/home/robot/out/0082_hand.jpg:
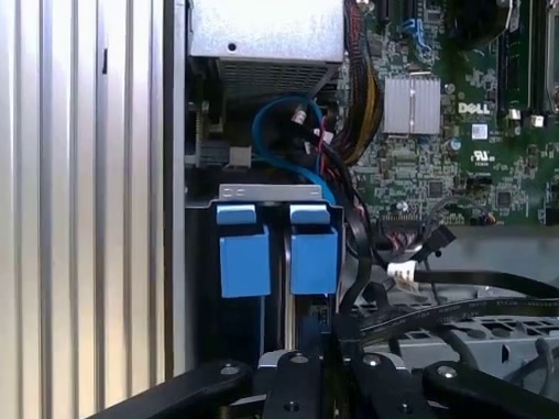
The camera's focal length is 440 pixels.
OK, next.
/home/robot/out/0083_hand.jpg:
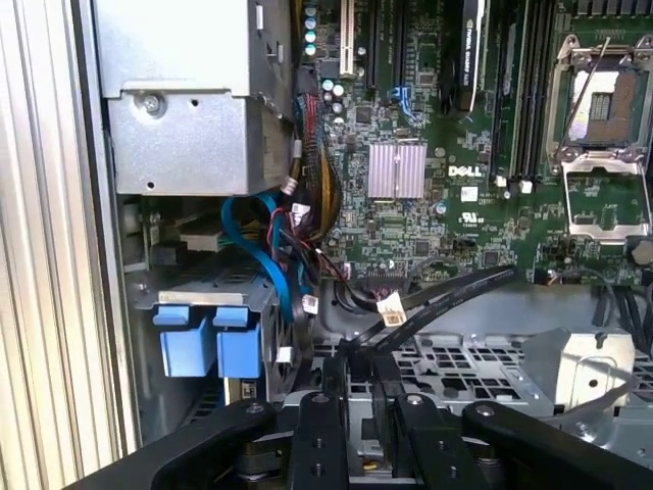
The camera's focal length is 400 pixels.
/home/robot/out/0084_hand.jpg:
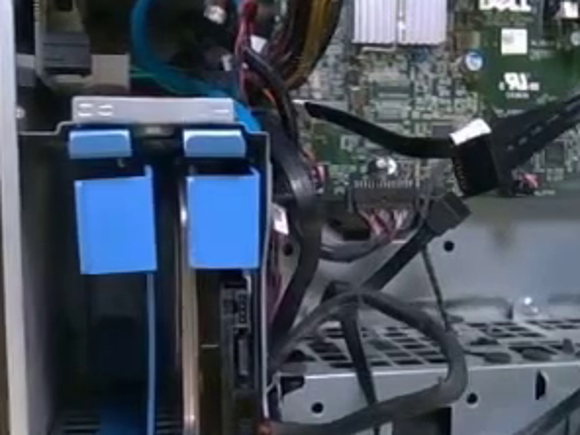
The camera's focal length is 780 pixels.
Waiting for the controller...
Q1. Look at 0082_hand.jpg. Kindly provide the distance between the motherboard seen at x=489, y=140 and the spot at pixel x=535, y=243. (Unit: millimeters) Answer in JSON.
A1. {"value_mm": 100}

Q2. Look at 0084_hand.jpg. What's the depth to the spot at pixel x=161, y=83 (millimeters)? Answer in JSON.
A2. {"value_mm": 274}

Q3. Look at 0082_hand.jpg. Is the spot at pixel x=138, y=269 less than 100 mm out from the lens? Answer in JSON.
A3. {"value": false}

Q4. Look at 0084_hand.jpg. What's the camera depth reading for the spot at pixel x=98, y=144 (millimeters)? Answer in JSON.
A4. {"value_mm": 204}

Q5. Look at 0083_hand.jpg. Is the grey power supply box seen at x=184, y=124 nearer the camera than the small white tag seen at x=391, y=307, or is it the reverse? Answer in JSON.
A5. {"value": "grey power supply box"}

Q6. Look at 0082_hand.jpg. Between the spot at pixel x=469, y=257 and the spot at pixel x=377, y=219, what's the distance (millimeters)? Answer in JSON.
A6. {"value_mm": 92}

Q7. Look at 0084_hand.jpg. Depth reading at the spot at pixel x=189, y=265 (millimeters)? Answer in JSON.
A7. {"value_mm": 216}

